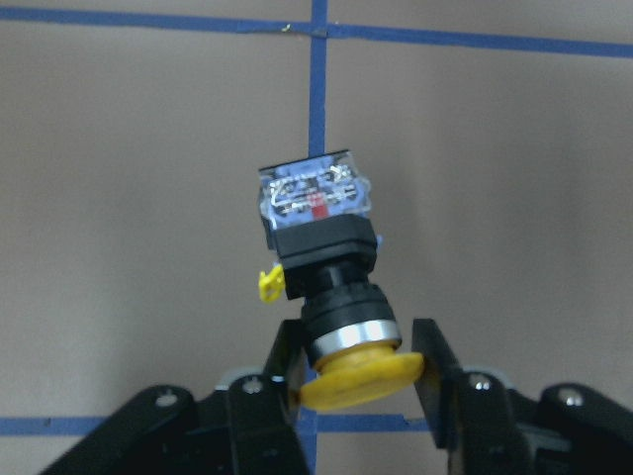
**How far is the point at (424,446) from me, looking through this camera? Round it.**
About 26 cm

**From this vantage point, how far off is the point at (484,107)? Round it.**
About 29 cm

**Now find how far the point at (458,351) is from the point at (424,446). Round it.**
About 6 cm

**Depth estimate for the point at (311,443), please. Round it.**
About 26 cm

